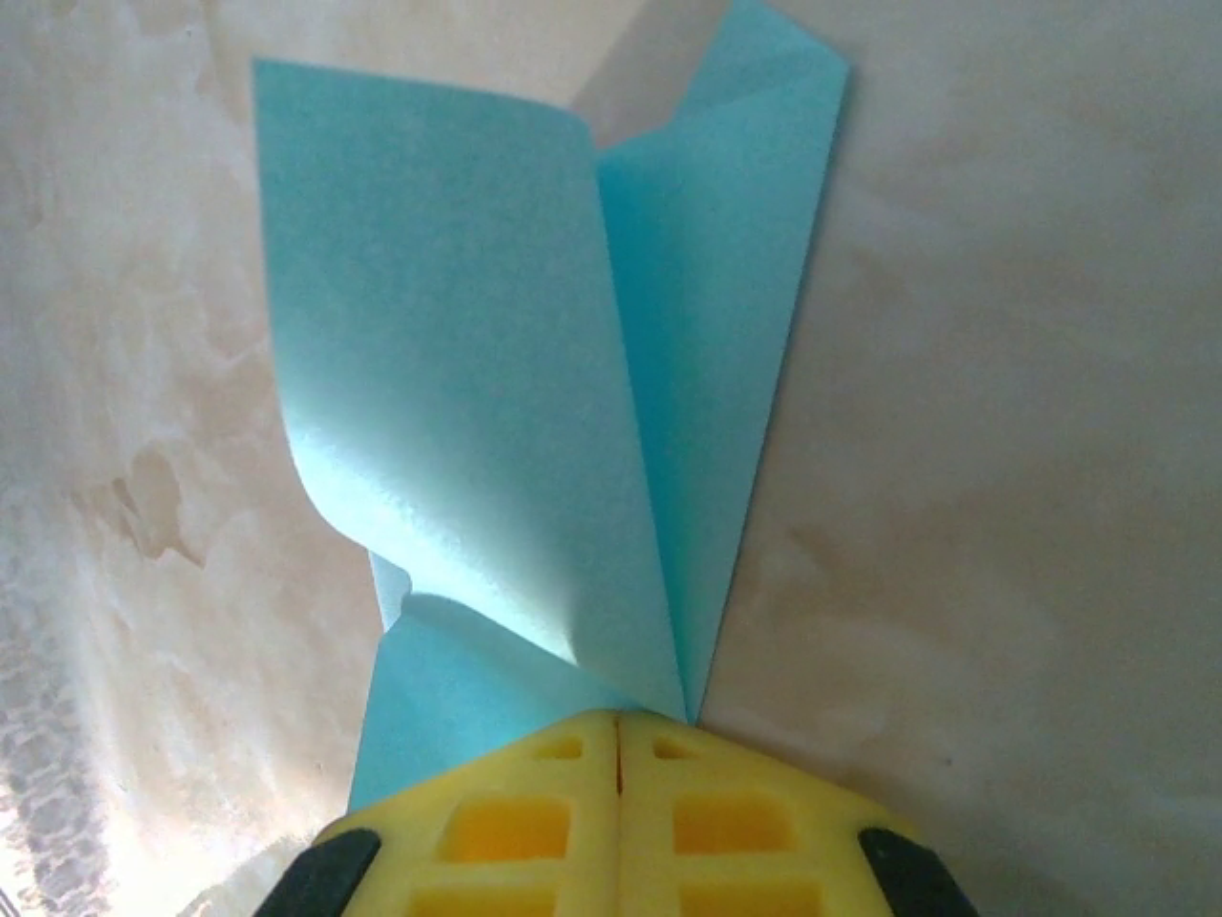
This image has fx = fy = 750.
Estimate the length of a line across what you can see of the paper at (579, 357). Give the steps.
Actual size ≈ 6.5 cm
Endpoints: (547, 107), (624, 706)
Apparent size = √((624 − 547)² + (706 − 107)²) = 604 px
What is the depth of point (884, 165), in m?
0.06
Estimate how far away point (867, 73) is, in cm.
6.0
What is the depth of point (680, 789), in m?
0.07
